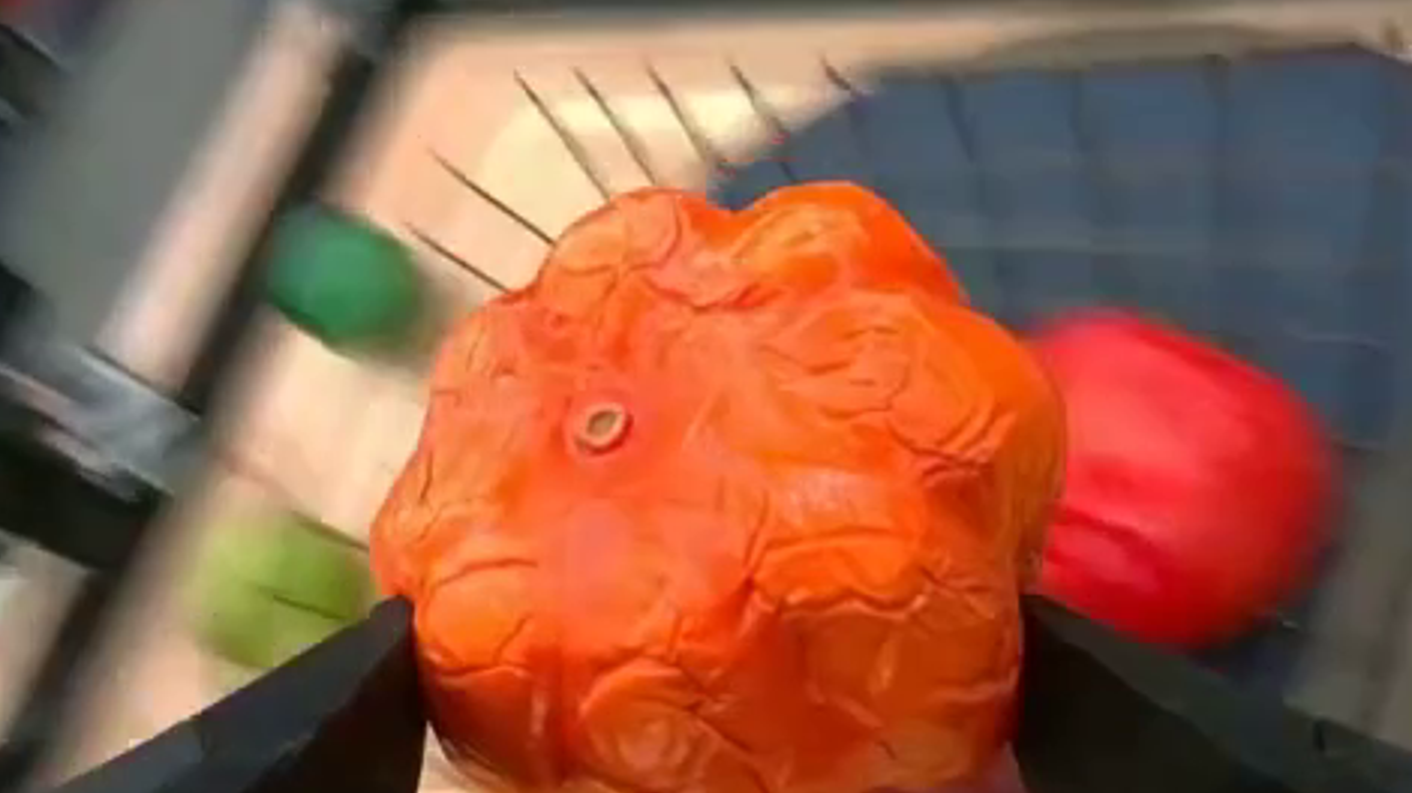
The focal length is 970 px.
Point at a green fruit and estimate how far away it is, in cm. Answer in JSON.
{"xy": [346, 283], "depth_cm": 47.5}
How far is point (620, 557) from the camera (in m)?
0.093
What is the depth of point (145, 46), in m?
3.454
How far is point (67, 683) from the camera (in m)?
0.565
